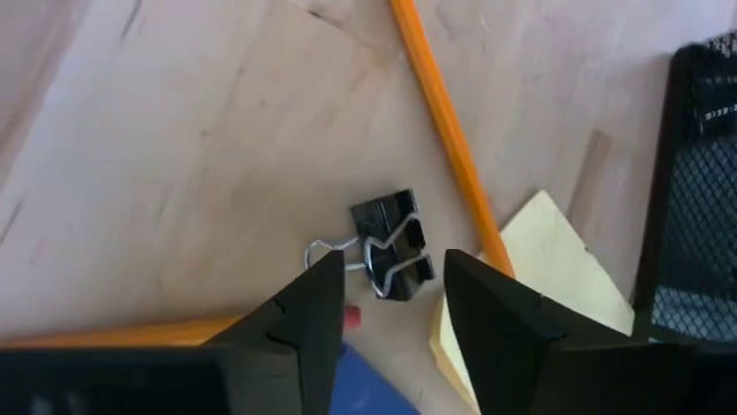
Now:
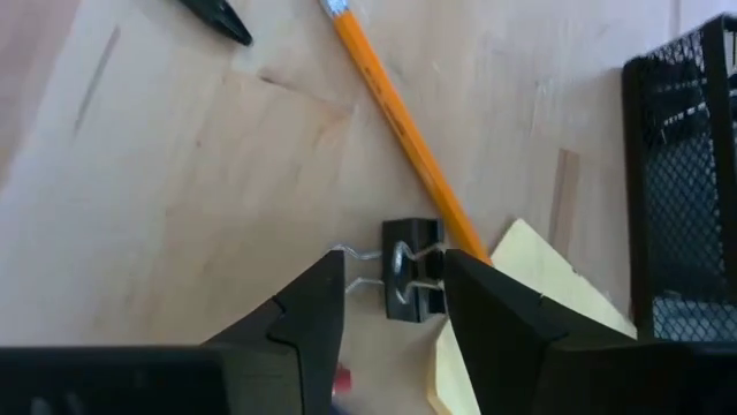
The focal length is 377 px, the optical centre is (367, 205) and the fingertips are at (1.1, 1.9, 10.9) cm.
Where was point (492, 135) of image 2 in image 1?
[529, 105]
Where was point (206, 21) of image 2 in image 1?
out of view
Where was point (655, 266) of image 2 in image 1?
[666, 255]
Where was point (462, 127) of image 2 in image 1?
[500, 93]
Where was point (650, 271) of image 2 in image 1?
[660, 259]
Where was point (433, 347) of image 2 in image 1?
[440, 302]
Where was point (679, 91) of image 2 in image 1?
[729, 85]
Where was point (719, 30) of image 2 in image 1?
out of view
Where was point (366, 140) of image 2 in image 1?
[403, 92]
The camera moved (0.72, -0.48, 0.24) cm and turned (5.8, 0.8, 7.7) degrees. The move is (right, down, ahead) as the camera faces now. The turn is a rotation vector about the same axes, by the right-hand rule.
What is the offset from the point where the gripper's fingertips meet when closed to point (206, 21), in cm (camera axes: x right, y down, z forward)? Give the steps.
Same point in image 1: out of view, so can't triangulate
Depth ~ 12.2 cm
Right of the camera = (x - centre x) * depth / focal length = (206 - 367) * 12.2 / 377 = -5.2 cm
Down from the camera = (y - centre y) * depth / focal length = (21 - 205) * 12.2 / 377 = -6.0 cm
From the fingertips = (right, down, depth) - fingertips = (-5.2, -6.0, 12.2) - (1.1, 1.9, 10.9) = (-6.3, -7.9, 1.3) cm
Would closing now pinch that exact spot? no
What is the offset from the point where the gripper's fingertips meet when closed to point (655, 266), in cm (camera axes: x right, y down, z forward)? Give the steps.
Same point in image 1: (666, 255)
Lens distortion: small
Without the rotation = (666, 255) rotated by (-5.8, -0.8, -7.7) degrees = (668, 253)
Parallax in x = 668 - 655 = 13 px
Pixels from centre = 668 - 367 = 301 px
Depth = (focal length * move right - pixels from centre * move ahead) / parallax = (377 * 0.72 - 301 * 0.24) / 13 = (271.44 - 72.24) / 13 = 199.2 / 13 = 15.3 cm
Right of the camera ~ 11.9 cm
Down from the camera ~ 2.5 cm
From the fingertips = (right, down, depth) - fingertips = (11.9, 2.5, 15.3) - (1.1, 1.9, 10.9) = (10.8, 0.6, 4.4) cm
Would closing now pinch that exact spot? no
